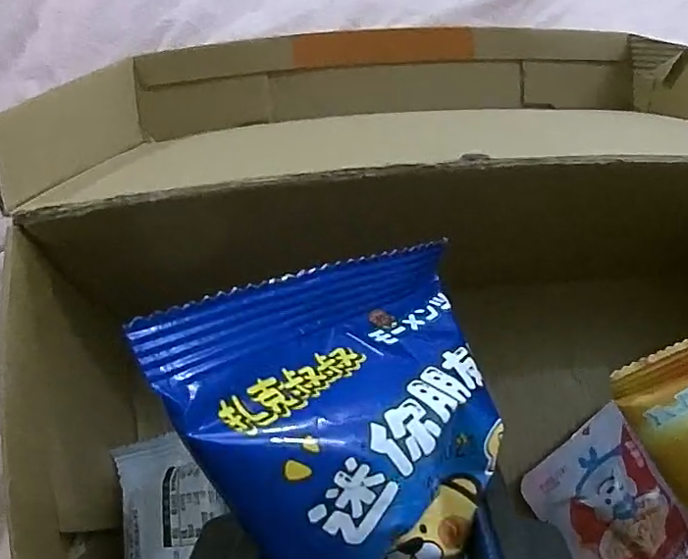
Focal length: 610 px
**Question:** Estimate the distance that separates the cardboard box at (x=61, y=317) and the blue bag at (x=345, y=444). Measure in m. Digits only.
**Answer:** 0.117

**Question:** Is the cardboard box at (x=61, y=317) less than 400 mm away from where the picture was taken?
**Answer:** yes

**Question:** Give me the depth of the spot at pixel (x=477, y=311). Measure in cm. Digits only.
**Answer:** 24.4

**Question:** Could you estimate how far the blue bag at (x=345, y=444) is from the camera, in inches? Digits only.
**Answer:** 3.3

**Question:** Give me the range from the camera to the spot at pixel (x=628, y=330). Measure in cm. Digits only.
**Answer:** 24.2

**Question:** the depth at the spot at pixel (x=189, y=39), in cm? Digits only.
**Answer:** 42.1

